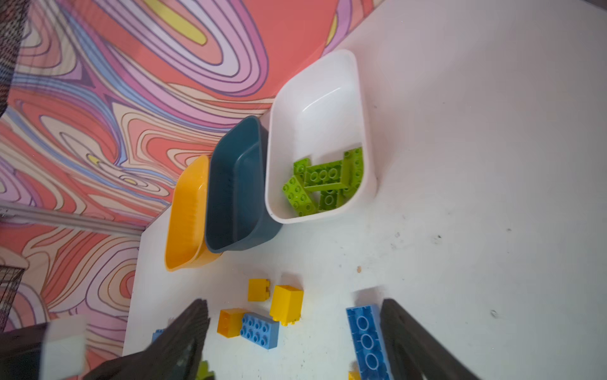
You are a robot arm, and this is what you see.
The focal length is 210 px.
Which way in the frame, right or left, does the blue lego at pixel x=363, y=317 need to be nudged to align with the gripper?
Left
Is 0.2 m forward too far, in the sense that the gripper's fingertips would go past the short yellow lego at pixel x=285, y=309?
Yep
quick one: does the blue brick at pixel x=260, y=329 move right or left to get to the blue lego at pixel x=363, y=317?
Right
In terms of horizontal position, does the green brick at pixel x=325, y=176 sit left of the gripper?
Nope
